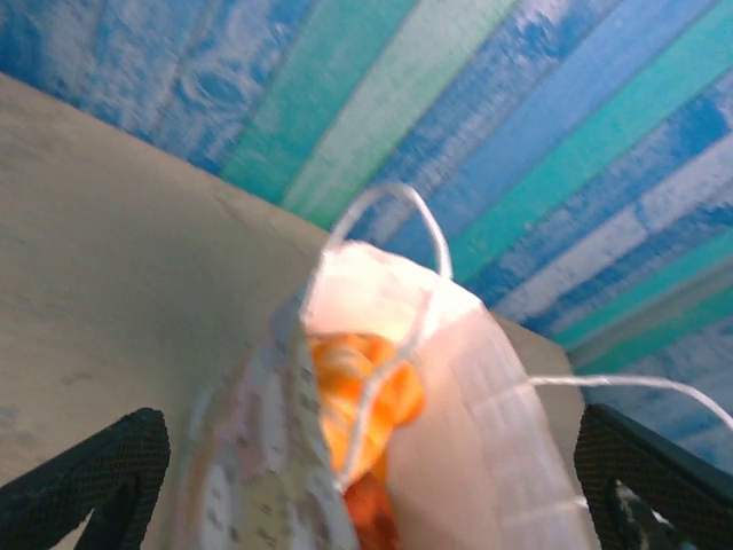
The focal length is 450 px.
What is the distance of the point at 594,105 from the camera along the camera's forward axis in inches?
23.72

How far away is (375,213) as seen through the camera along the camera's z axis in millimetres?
715

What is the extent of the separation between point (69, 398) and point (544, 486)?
0.366 meters

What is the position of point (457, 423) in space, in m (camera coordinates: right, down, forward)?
(0.065, 0.108, 0.325)

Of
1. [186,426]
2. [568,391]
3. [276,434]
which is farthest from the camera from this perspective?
[568,391]

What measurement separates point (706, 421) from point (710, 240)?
318 millimetres

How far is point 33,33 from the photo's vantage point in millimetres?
502

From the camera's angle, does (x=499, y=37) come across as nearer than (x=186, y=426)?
No

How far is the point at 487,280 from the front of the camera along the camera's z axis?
84.0 cm

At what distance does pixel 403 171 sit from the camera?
2.174ft

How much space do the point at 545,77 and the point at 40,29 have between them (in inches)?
23.75

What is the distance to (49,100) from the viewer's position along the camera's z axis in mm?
529

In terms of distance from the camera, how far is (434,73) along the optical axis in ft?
1.847

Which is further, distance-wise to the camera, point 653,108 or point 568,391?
point 568,391

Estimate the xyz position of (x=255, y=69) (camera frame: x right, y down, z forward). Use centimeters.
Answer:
(-13.9, -25.4, 54.8)

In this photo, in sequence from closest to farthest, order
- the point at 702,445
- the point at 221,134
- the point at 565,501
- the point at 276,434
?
the point at 276,434 < the point at 565,501 < the point at 221,134 < the point at 702,445

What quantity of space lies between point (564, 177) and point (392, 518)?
1.876ft

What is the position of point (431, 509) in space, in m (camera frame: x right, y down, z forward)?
(0.046, 0.171, 0.326)

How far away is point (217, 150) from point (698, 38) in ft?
2.072

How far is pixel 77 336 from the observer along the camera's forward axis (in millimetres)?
395

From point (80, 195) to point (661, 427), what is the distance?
39.00 inches

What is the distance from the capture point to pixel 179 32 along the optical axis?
0.512 meters

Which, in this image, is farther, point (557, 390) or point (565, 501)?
point (557, 390)
